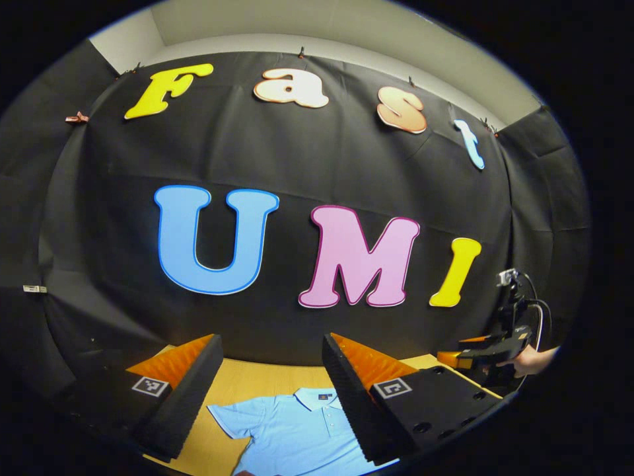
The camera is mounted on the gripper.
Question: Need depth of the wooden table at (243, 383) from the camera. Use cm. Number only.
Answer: 46.2

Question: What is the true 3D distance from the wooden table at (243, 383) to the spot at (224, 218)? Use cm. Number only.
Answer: 55.7

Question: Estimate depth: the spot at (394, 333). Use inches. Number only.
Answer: 24.7

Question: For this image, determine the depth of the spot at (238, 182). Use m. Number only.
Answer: 0.492

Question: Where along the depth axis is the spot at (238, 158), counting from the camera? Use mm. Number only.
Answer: 491

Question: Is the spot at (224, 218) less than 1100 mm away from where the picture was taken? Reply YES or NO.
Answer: YES

